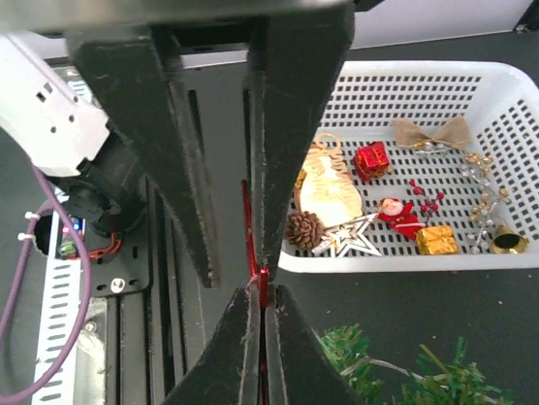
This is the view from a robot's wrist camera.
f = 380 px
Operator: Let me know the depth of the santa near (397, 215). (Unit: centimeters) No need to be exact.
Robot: 45cm
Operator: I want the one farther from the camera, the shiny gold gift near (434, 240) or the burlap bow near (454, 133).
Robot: the burlap bow
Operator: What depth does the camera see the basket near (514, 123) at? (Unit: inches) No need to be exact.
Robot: 18in
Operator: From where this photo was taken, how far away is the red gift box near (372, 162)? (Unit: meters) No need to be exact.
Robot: 0.47m
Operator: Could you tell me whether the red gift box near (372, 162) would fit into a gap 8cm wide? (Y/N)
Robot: Y
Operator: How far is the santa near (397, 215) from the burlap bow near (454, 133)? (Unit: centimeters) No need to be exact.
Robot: 16cm
